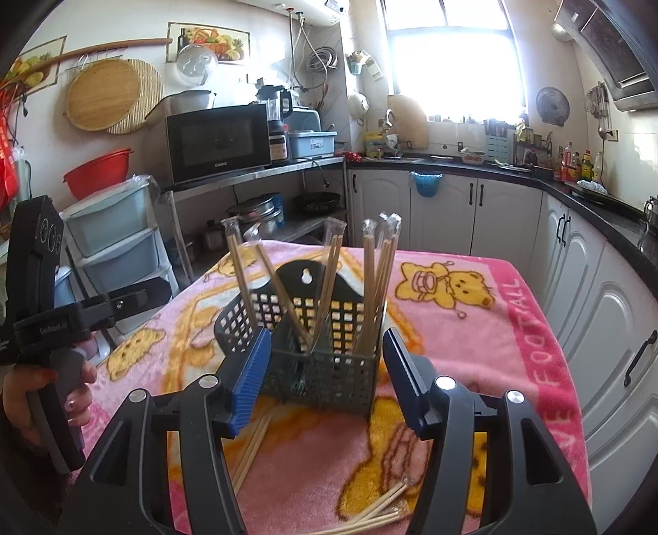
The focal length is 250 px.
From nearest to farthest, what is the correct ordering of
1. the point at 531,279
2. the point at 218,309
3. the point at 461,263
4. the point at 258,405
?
the point at 258,405
the point at 218,309
the point at 461,263
the point at 531,279

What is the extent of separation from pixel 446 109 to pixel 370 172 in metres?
0.92

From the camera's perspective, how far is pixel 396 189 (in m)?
1.46

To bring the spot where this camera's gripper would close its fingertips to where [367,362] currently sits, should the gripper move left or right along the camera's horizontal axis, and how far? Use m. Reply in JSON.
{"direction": "right", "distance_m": 0.035}

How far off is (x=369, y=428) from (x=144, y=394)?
9.87 inches

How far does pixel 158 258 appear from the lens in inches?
30.58

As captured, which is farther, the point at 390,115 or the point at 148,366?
the point at 390,115

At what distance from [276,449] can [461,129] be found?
208.5 centimetres

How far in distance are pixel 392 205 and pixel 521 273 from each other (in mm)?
935

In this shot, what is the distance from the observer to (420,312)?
41.6cm

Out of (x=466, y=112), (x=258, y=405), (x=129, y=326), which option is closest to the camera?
(x=258, y=405)

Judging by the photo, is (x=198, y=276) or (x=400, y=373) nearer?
(x=400, y=373)

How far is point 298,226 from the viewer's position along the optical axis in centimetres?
137.5

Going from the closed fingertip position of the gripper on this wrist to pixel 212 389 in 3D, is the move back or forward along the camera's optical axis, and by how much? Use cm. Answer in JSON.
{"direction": "back", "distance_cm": 5.8}

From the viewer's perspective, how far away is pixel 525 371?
0.26 metres

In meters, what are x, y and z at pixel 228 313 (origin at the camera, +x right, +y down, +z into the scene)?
(-0.114, 0.050, 0.274)

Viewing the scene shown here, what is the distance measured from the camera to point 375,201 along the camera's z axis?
1579 millimetres

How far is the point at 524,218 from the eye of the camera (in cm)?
107.2

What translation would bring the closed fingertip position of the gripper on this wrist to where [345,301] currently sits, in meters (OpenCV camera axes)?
(0.019, -0.004, 0.143)

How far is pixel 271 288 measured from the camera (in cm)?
29.2

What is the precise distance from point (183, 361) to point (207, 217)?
104.6 cm

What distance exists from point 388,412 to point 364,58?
222.2cm

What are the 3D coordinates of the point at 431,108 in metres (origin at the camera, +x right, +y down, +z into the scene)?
(0.837, -1.301, 1.583)

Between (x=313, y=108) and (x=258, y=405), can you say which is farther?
(x=313, y=108)

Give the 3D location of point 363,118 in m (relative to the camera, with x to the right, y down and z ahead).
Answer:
(0.306, -1.266, 1.808)

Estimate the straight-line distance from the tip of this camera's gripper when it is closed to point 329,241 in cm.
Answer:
14.1

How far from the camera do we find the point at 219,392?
0.240 feet
